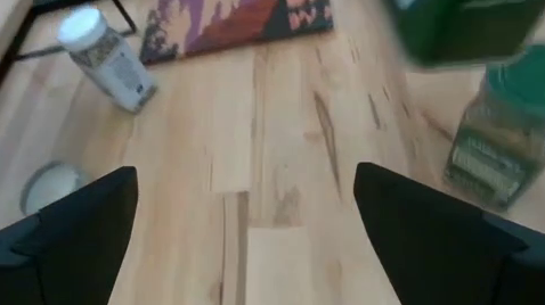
Q: Distance of the green-lidded jar from the lens (centimeters)?
A: I'd say 17.3 cm.
Q: What lateral correction lines the TCP up with the green-lidded jar (centimeters)?
A: Should be 13.2 cm right.
